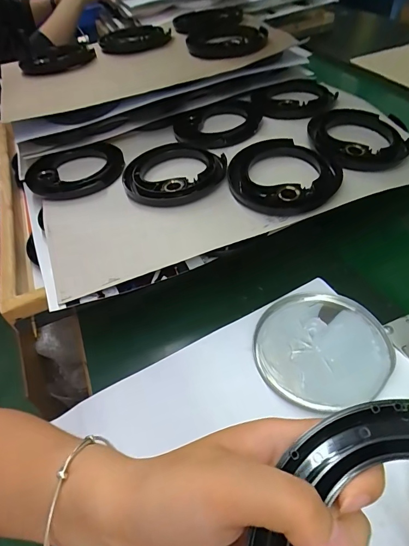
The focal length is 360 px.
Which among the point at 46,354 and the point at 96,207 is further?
the point at 46,354

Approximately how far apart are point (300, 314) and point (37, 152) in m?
0.43

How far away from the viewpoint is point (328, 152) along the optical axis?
45.5 cm

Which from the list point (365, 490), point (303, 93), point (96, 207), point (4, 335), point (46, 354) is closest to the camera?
point (365, 490)

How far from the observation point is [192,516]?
0.14m

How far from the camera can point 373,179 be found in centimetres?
43.0

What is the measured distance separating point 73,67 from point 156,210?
0.36 metres

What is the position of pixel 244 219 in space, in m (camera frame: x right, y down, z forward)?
(0.045, -0.060, 0.403)

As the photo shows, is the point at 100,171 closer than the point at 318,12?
Yes

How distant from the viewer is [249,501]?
132 mm

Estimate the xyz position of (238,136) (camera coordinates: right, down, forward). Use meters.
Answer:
(0.049, -0.195, 0.516)

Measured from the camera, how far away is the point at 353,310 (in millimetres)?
390

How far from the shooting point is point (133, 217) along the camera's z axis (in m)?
0.43

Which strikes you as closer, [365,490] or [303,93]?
[365,490]

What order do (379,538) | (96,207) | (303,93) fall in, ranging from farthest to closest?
(303,93)
(96,207)
(379,538)

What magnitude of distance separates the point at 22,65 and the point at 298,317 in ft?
2.17

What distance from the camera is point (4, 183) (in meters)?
0.61

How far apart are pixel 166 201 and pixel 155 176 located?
80 millimetres

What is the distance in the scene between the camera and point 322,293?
16.08 inches

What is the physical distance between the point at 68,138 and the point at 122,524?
0.51m

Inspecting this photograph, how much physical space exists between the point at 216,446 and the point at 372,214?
0.41 meters

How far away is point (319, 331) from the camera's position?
0.38m

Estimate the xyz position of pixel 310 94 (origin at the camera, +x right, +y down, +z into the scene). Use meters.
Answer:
(0.161, -0.271, 0.548)
